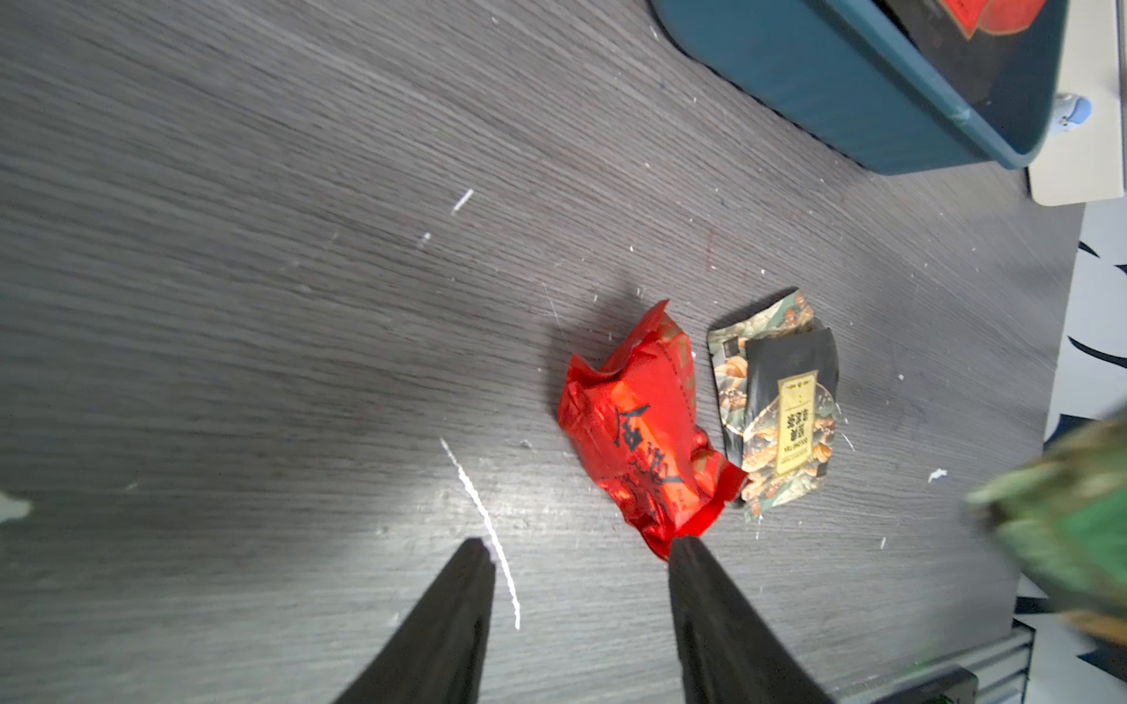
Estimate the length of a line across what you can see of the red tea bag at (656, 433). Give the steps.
Actual span ≈ 4.5 cm
Endpoints: (588, 473), (695, 412)
Span in the image = √((695 − 588)² + (473 − 412)²) = 123 px
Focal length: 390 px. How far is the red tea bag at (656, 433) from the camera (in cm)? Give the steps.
Depth = focal length × actual span / span in the image = 390 × 4.5 / 123 = 14.3 cm
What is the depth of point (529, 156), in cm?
13.9
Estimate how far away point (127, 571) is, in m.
0.098
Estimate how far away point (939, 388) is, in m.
0.318
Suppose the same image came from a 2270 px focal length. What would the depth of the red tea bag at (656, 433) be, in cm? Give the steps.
Depth = focal length × actual span / span in the image = 2270 × 4.5 / 123 = 83.0 cm
